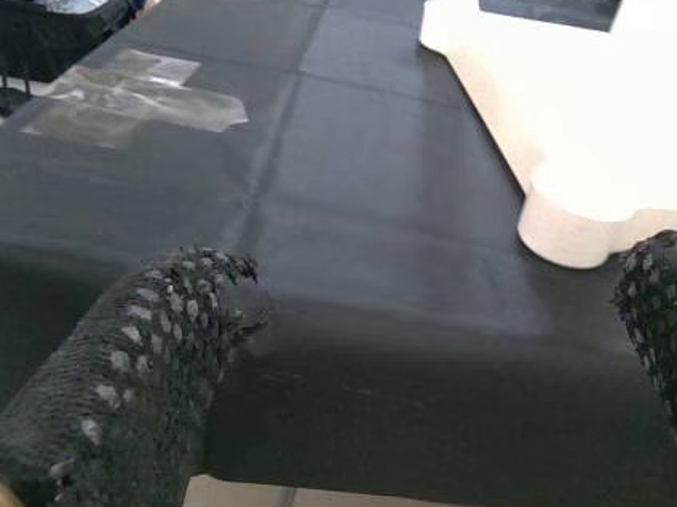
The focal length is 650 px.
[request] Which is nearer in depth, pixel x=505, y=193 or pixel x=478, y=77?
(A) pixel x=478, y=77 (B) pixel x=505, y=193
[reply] B
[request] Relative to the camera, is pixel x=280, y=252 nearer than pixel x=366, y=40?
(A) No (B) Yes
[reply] B
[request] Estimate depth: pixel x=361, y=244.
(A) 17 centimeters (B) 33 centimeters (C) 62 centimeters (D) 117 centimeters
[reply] B
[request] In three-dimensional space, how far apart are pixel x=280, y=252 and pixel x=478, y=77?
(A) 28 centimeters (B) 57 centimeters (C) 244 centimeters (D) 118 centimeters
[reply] A
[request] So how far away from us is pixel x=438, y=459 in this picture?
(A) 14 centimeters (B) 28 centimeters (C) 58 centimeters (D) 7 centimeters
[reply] B
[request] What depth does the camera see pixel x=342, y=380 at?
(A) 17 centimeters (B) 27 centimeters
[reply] B
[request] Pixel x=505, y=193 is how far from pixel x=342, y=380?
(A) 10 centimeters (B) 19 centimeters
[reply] B
